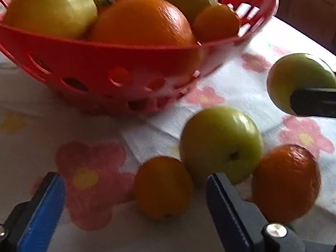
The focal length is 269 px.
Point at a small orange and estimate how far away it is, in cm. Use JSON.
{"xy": [163, 188], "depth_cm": 13.0}
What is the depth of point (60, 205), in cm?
10.8
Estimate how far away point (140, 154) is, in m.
0.18
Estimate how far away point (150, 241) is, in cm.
13.5
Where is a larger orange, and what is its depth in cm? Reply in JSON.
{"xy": [286, 183], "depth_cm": 12.2}
